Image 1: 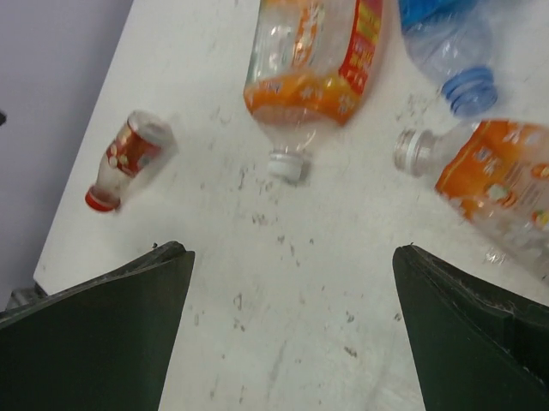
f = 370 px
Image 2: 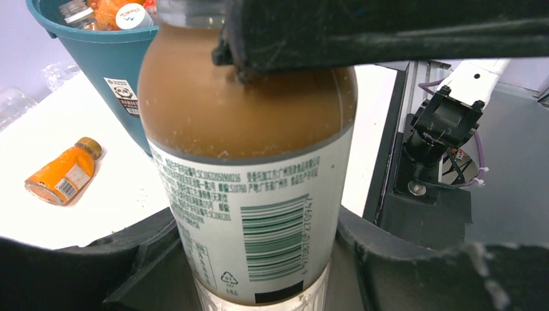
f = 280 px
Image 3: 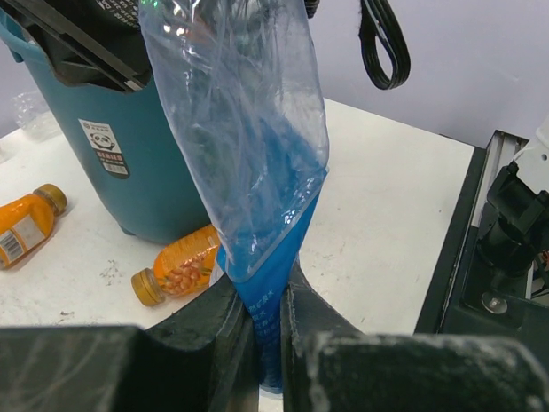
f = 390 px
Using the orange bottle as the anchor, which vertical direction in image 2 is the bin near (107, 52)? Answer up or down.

up

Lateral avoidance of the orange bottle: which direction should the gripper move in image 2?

right

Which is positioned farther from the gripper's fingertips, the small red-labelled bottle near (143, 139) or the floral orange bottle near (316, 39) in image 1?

small red-labelled bottle

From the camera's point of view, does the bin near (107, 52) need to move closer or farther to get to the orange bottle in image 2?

farther

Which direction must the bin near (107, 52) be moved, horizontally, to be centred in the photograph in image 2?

right

